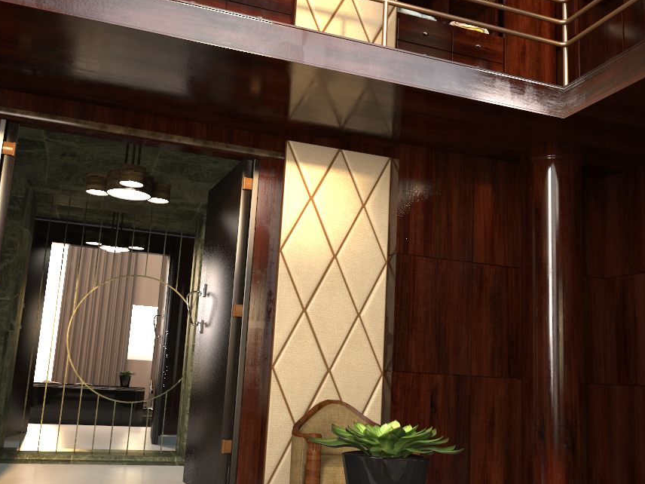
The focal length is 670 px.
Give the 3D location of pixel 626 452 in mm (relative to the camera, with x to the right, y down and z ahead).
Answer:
(1645, 1140, 3621)

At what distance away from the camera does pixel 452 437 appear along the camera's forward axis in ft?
11.3

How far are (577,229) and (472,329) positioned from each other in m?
0.75

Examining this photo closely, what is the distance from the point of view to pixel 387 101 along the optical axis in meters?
3.11

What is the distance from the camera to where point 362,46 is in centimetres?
289

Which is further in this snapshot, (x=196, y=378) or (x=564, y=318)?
(x=196, y=378)

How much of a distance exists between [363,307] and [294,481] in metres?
1.01

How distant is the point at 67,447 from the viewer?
464 centimetres

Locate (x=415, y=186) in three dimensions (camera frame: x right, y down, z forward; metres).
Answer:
(0.50, -0.30, 3.62)

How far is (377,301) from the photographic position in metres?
3.52

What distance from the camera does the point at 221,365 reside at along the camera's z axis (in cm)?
347

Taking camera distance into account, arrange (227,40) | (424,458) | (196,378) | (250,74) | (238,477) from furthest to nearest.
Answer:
(196,378) → (238,477) → (250,74) → (227,40) → (424,458)

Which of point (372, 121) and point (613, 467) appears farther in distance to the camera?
point (613, 467)

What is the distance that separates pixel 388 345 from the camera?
3458mm

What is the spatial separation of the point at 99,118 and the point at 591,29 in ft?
7.91

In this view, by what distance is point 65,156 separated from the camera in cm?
452

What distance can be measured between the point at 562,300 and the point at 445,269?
606 mm

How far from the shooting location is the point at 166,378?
4950mm

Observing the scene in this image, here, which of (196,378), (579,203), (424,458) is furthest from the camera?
(196,378)

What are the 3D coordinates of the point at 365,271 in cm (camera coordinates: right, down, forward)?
(23, 16, 353)

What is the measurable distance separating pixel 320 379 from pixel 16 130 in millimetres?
1929

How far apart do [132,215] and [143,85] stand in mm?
2146

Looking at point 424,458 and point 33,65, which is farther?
point 33,65
